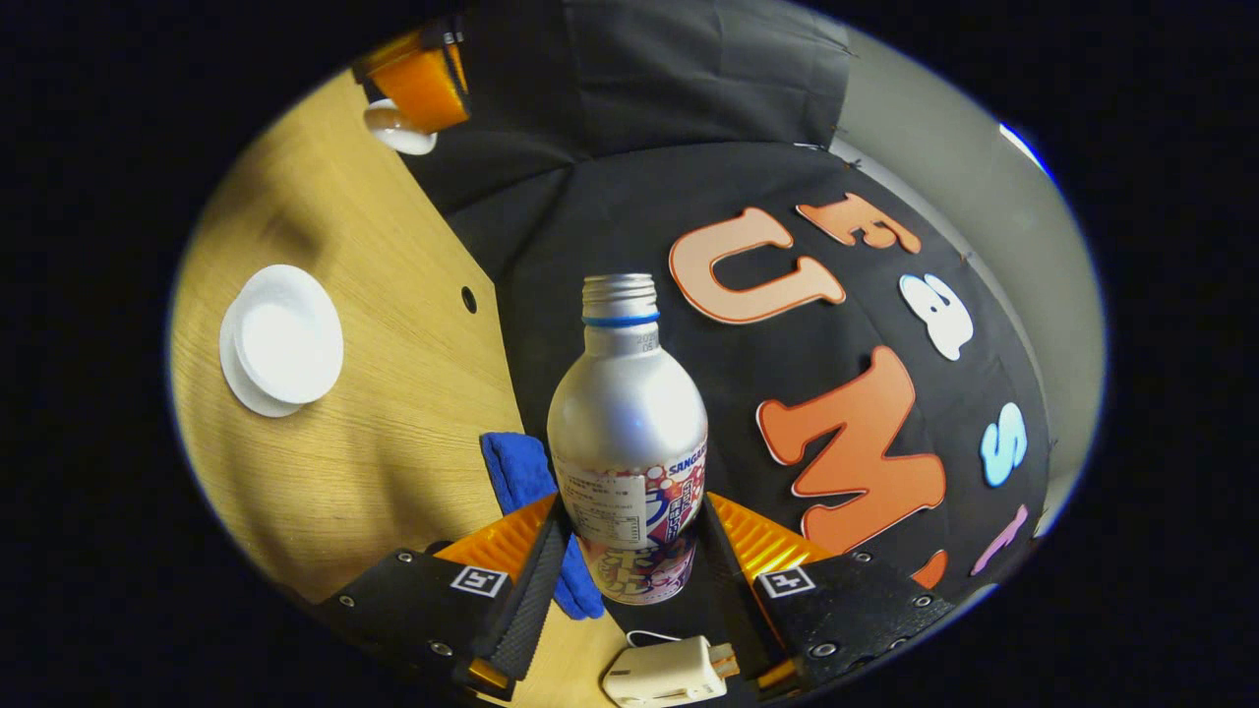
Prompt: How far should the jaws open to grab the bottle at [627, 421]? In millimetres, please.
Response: 52 mm

